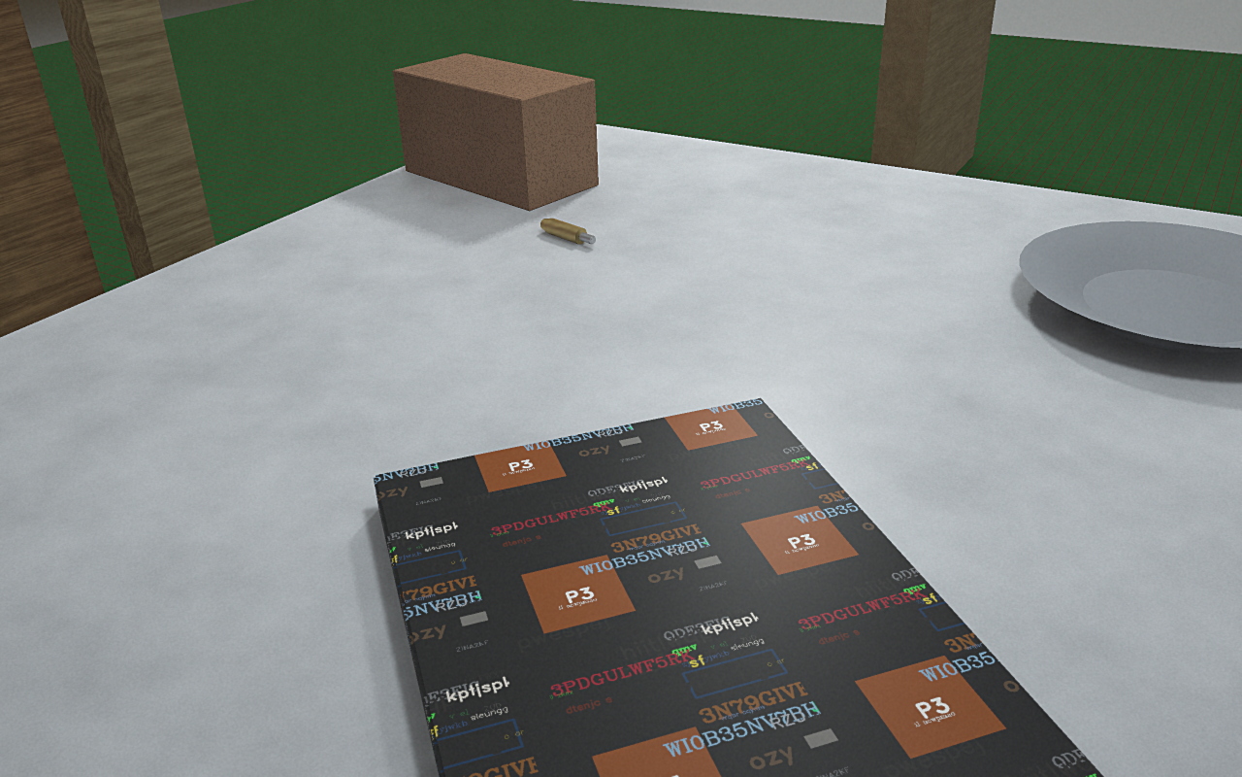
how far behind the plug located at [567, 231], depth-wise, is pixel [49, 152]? 1.112 meters
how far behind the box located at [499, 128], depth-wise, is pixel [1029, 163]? 2.307 meters
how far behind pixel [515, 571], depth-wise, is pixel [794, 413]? 0.117 meters
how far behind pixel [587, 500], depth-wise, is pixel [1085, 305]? 0.157 meters
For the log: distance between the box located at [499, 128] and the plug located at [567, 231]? 0.099 meters
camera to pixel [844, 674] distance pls 0.314 meters
